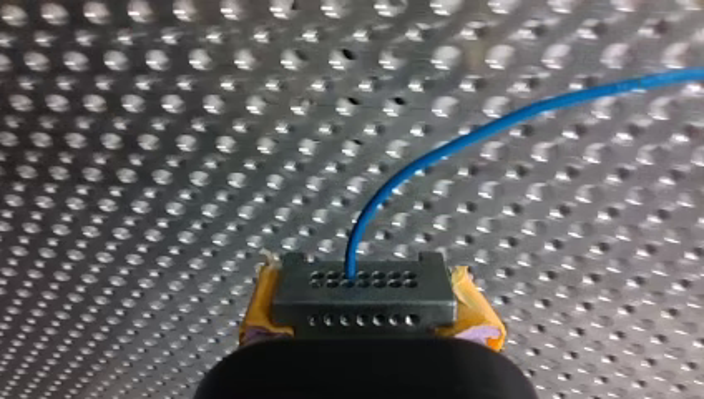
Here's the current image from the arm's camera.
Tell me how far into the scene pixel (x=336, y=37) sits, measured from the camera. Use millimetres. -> Somewhere near 193 millimetres.
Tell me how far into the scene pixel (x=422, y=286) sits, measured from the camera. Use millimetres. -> Somewhere near 113 millimetres.
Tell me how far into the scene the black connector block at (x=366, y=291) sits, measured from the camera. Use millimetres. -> Somewhere near 111 millimetres.
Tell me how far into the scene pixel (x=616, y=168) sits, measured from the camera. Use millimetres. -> Somewhere near 205 millimetres.
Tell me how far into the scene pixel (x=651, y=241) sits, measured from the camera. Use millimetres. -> Somewhere near 224 millimetres.
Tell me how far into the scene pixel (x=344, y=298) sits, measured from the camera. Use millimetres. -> Somewhere near 110 millimetres.
